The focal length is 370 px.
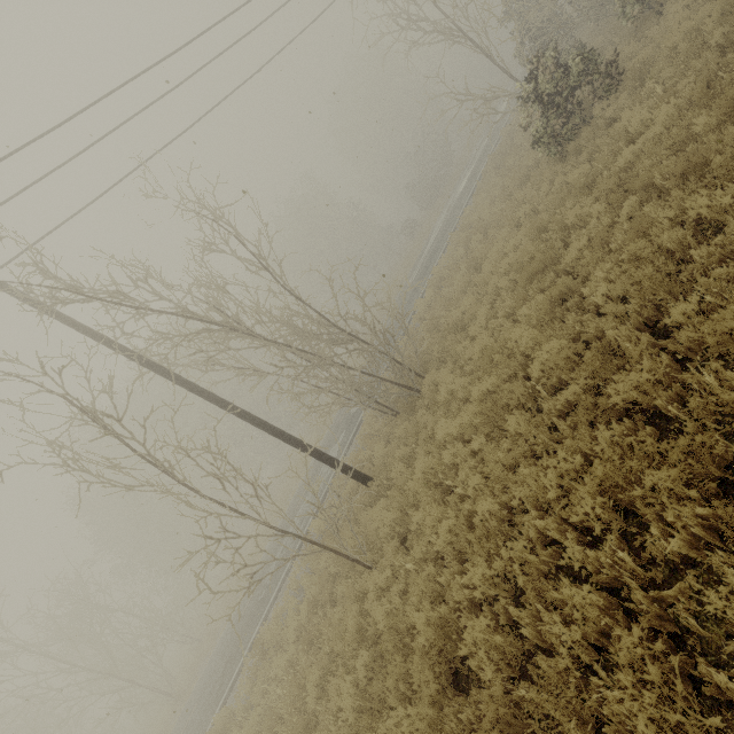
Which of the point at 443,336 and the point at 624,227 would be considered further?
the point at 443,336

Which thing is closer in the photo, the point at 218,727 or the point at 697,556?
the point at 697,556

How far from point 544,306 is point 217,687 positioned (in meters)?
17.7

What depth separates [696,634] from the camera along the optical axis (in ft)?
9.94

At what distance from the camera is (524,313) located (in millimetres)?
8008

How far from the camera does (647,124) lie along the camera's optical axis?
24.8ft

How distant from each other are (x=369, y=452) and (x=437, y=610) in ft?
23.1

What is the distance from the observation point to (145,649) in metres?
20.0

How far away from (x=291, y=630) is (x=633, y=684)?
912cm

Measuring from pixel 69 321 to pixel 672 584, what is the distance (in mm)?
11868

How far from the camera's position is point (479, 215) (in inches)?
654

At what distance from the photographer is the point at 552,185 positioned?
10836 mm

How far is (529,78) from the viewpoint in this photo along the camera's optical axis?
1041 cm

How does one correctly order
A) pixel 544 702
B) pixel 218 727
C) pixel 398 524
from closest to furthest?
pixel 544 702
pixel 398 524
pixel 218 727

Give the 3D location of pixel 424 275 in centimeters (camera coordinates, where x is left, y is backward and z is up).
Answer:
(-336, -2131, 529)

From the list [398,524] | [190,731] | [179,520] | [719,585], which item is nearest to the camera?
[719,585]

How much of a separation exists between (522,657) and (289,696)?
19.7ft

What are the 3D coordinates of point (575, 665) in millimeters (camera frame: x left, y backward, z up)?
(-2014, -3551, -2891)

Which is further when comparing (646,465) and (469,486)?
(469,486)

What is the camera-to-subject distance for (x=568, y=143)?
36.6 ft

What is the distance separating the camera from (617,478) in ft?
12.6
